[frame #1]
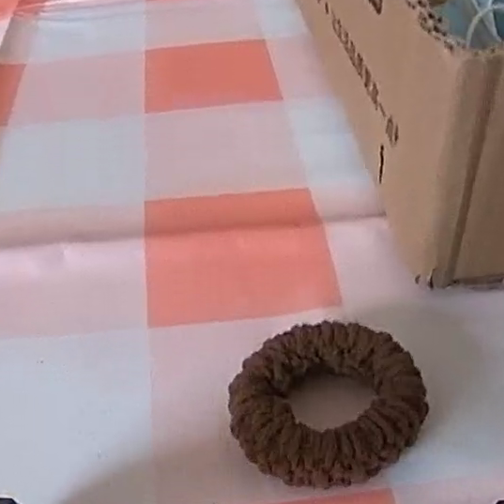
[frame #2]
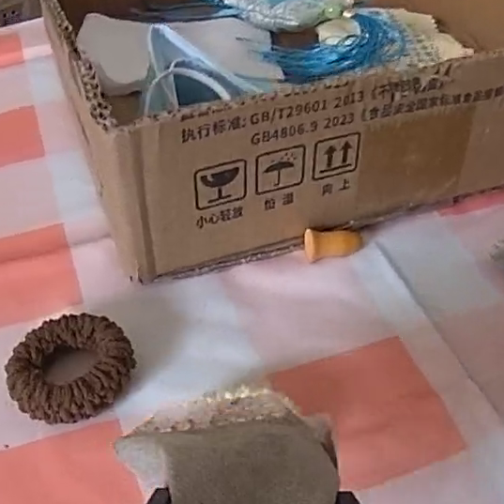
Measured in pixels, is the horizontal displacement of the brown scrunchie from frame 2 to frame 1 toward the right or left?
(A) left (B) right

B

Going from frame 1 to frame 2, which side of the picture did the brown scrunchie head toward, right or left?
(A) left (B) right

A

